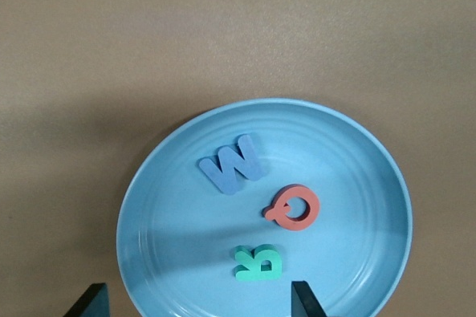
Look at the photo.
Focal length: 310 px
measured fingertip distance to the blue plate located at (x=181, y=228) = 6.3 cm.
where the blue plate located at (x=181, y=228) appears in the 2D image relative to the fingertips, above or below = Above.
